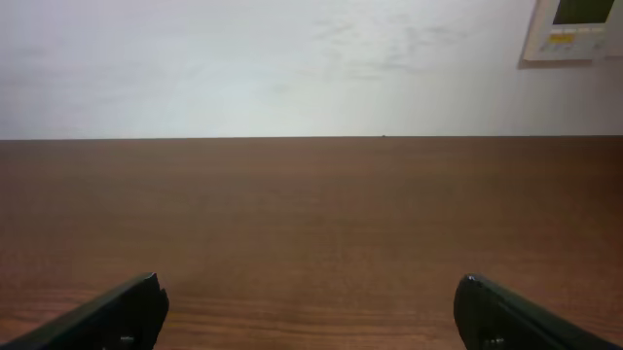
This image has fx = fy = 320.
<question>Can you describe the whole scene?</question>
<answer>A plain brown surface with a wood-like grain fills most of the view, and a whitish wall runs across the top. A white device with a dark screen is partly visible at the top right. Two black gripper fingers reach in from the lower left and lower right, with nothing held between them.</answer>
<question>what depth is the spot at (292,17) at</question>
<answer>52.7 cm</answer>
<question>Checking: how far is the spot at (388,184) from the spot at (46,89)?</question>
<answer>66.3 cm</answer>
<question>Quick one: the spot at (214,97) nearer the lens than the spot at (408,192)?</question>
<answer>no</answer>
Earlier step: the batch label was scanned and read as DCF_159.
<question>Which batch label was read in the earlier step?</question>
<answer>The batch label was DCF_159.</answer>
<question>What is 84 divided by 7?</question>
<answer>84 divided by 7 is 12.</answer>
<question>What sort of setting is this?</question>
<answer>It is an indoor spot with a brown wood-look surface and a pale wall.</answer>
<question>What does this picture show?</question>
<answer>It shows a bare brown wood-look surface below a pale wall, with two dark gripper fingers at the bottom corners and part of a white device at the top right.</answer>
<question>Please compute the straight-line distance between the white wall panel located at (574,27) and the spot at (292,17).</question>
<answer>46.4 cm</answer>
